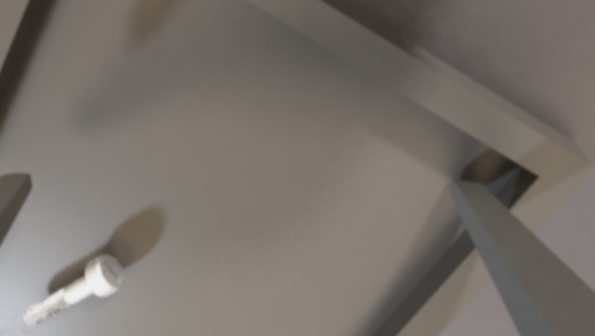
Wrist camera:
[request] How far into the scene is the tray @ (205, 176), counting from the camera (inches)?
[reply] 5.8 in
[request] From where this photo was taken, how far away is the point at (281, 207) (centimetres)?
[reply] 14.9 cm
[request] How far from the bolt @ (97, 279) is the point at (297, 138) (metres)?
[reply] 0.060 m
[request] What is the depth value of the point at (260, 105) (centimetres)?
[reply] 13.8 cm
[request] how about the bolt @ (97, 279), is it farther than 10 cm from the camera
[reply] Yes
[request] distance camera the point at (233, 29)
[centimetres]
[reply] 13.1 cm
